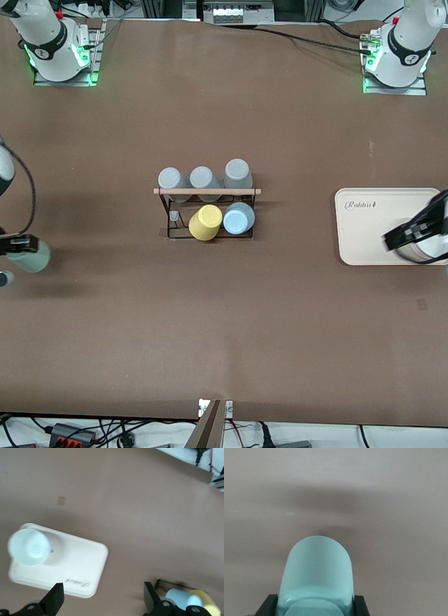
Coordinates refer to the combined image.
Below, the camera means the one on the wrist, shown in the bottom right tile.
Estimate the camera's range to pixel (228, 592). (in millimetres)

340 millimetres

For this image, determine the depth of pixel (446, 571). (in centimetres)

34 centimetres

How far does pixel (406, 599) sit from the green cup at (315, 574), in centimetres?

26 centimetres

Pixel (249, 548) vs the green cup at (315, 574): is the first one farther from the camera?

Yes

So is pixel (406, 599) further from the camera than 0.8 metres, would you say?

No

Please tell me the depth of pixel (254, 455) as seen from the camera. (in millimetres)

281 millimetres

